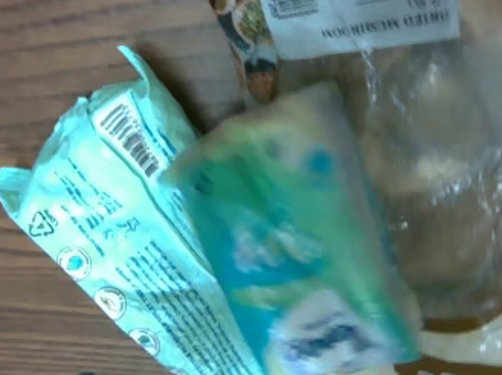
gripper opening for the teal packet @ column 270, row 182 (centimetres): 4.6
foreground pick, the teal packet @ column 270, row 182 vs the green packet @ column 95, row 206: teal packet
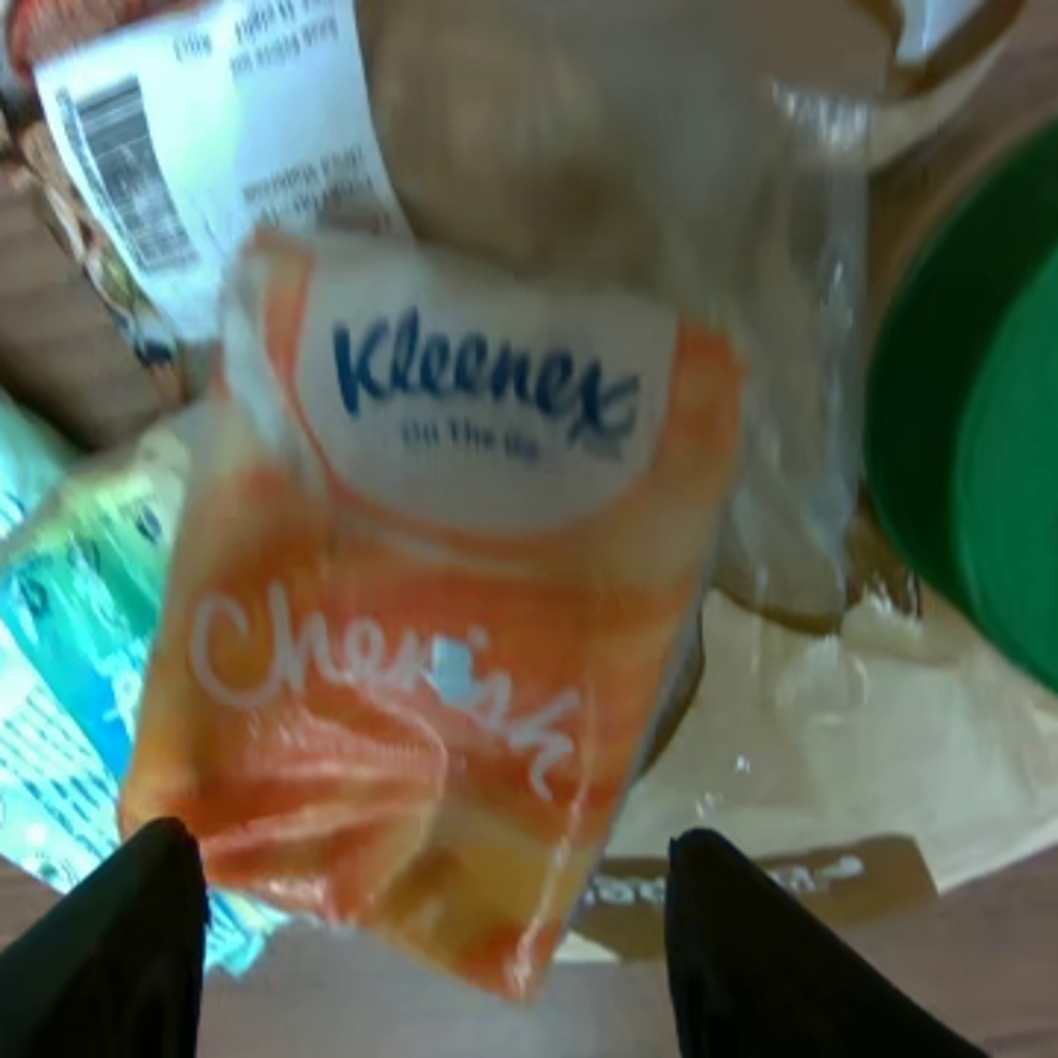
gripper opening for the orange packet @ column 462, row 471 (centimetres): 5.1
